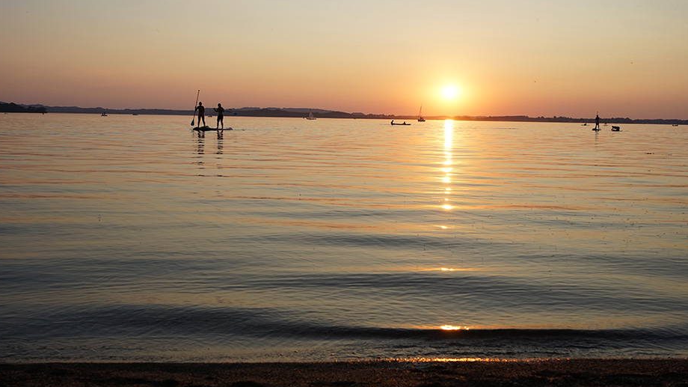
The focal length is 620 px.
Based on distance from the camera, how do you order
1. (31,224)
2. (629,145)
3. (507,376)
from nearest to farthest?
(507,376) → (31,224) → (629,145)

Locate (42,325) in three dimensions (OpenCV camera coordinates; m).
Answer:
(-3.67, 1.61, 7.48)

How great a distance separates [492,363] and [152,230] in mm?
9082

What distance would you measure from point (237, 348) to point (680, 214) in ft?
47.6

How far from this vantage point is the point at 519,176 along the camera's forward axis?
89.5 ft

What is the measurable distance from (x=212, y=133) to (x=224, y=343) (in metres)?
65.9

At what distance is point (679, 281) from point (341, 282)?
564cm

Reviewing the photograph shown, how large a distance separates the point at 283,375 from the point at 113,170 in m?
22.0

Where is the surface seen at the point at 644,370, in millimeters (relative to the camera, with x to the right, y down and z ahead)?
(3052, 1795, 6298)

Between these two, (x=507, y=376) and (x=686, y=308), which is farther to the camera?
(x=686, y=308)

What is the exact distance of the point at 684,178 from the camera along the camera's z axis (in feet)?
88.5

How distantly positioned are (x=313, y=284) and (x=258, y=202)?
8.60 meters

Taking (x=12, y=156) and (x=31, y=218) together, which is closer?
(x=31, y=218)

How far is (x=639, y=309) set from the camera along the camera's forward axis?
28.5 feet

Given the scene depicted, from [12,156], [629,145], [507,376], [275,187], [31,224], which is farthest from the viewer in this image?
[629,145]

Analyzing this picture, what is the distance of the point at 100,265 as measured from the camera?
34.5ft

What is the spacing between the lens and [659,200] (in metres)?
19.6

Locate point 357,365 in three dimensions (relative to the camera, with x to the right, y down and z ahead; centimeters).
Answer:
(13, 178, 638)

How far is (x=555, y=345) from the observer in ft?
23.7

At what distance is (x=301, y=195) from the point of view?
19805 mm

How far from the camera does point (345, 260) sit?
11371 mm

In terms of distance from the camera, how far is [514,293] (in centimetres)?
936

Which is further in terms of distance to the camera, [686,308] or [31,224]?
[31,224]
